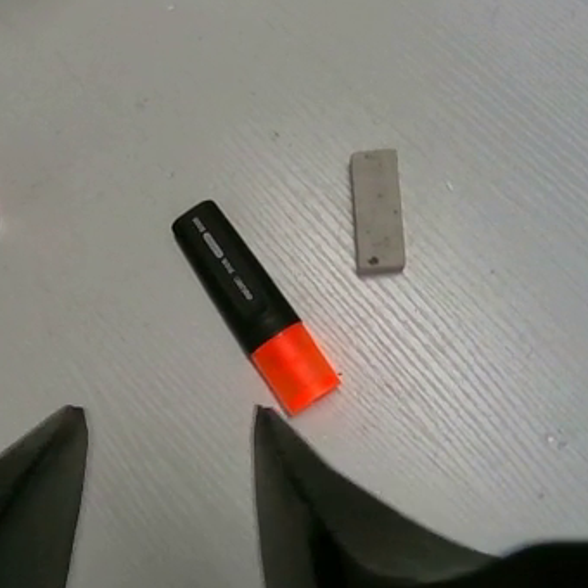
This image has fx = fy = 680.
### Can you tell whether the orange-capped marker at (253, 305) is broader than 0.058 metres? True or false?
False

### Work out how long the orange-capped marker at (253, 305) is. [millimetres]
103 millimetres.

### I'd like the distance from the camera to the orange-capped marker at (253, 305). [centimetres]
I'd say 29.8 centimetres.

